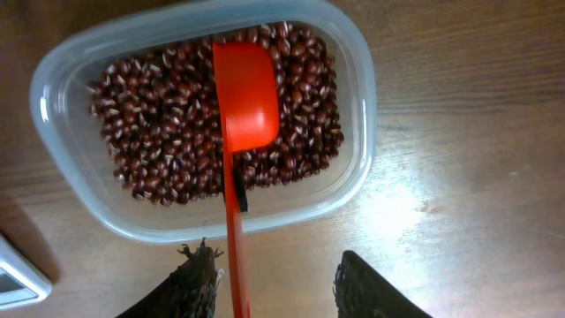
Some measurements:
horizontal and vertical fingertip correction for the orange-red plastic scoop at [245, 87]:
1.7 cm left, 4.5 cm up
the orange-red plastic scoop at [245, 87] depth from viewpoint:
13.7 cm
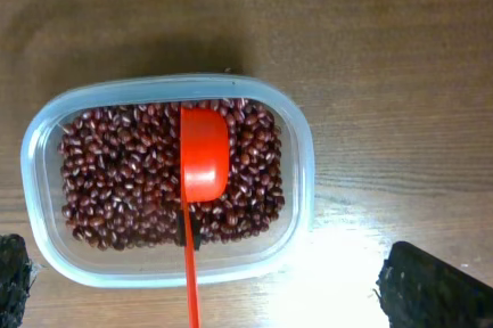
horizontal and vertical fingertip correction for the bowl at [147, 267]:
3.9 cm left, 10.1 cm down
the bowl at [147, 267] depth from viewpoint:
22.2 cm
